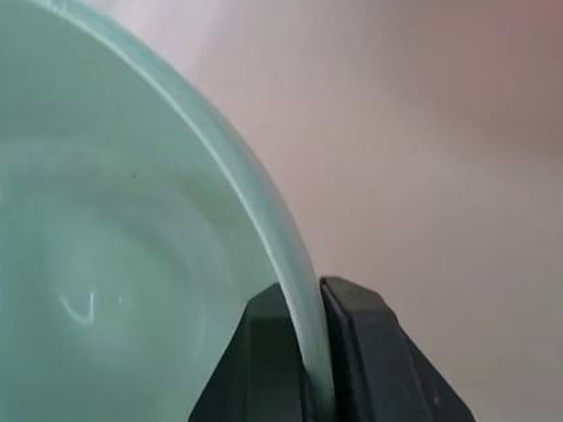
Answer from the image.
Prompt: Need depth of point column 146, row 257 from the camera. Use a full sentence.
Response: The z-distance from the camera to point column 146, row 257 is 0.121 m.

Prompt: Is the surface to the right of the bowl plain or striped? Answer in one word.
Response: Plain

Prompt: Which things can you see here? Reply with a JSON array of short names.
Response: ["bowl", "gripper fingers", "pale surface"]

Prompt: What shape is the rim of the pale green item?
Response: Curved, like part of a circle

